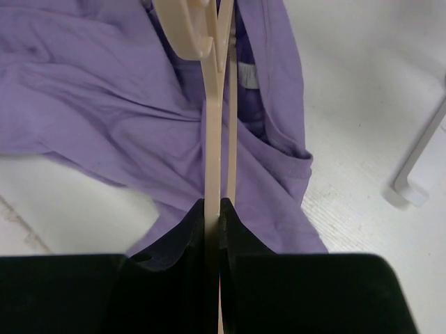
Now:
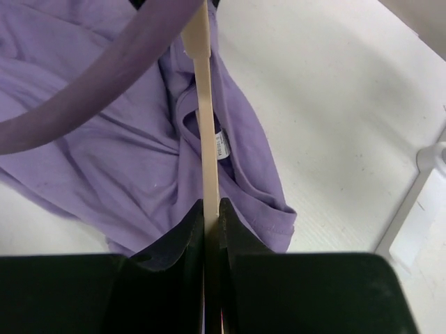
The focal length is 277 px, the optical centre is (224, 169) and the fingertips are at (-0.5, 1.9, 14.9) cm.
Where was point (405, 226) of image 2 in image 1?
[426, 153]
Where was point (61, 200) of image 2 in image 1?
[113, 175]
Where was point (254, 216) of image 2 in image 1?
[273, 165]
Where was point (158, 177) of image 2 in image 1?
[184, 142]
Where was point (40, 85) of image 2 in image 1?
[74, 83]
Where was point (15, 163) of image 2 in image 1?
[72, 150]
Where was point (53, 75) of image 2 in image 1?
[81, 71]
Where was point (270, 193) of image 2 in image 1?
[293, 138]
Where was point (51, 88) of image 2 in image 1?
[82, 82]
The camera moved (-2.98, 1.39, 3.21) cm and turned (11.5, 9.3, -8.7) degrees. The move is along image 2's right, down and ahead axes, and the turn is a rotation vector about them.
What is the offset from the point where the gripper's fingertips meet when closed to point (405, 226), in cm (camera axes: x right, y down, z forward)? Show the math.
Match in image 1: (426, 153)
Lens distortion: small
With the camera's turn undone = (426, 153) rotated by (-11.5, -9.3, 8.7) degrees = (363, 233)
Parallax in x = 363 - 405 = -42 px
Pixels from centre = 363 - 224 = 139 px
Depth = (focal length * move right - pixels from centre * move ahead) / parallax = (277 * (-2.98) - 139 * 3.21) / (-42) = (-825.46 - 446.19) / (-42) = -1271.65 / (-42) = 30.3 cm
Right of the camera ≈ 20.2 cm
Down from the camera ≈ 6.4 cm
From the fingertips = (right, down, depth) - fingertips = (20.2, 6.4, 30.3) - (-0.5, 1.9, 14.9) = (20.7, 4.5, 15.4) cm
Between the fingers? no
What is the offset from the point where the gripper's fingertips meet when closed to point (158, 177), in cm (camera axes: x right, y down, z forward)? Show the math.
Match in image 1: (184, 142)
Lens distortion: small
With the camera's turn undone = (184, 142) rotated by (-11.5, -9.3, 8.7) degrees = (137, 188)
Parallax in x = 137 - 158 = -21 px
Pixels from centre = 137 - 224 = -87 px
Depth = (focal length * move right - pixels from centre * move ahead) / parallax = (277 * (-2.98) - (-87) * 3.21) / (-21) = (-825.46 - (-279.27)) / (-21) = -546.19 / (-21) = 26.0 cm
Right of the camera = (x - centre x) * depth / focal length = (158 - 224) * 26.0 / 277 = -6.2 cm
Down from the camera = (y - centre y) * depth / focal length = (177 - 169) * 26.0 / 277 = 0.8 cm
From the fingertips = (right, down, depth) - fingertips = (-6.2, 0.8, 26.0) - (-0.5, 1.9, 14.9) = (-5.7, -1.1, 11.1) cm
Between the fingers? no
